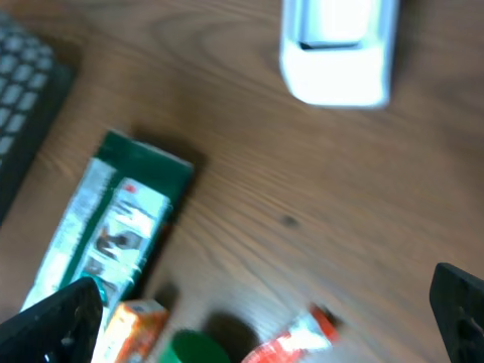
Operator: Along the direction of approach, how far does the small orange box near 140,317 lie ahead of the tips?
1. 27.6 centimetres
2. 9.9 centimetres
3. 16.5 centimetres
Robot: 3
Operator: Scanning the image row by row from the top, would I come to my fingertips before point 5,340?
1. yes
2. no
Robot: 1
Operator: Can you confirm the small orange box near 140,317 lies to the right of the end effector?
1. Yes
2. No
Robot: 2
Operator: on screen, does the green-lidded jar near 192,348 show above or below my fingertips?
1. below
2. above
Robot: 1
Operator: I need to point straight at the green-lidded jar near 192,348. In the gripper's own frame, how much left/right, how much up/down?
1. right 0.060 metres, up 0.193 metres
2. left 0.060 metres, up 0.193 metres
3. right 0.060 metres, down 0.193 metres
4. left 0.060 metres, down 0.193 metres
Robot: 4
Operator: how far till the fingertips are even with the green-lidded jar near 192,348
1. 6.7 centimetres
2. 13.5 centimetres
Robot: 2
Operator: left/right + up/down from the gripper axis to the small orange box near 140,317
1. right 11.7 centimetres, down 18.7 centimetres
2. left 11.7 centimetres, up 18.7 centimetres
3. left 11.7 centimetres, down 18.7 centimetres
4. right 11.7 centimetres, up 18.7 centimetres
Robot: 3
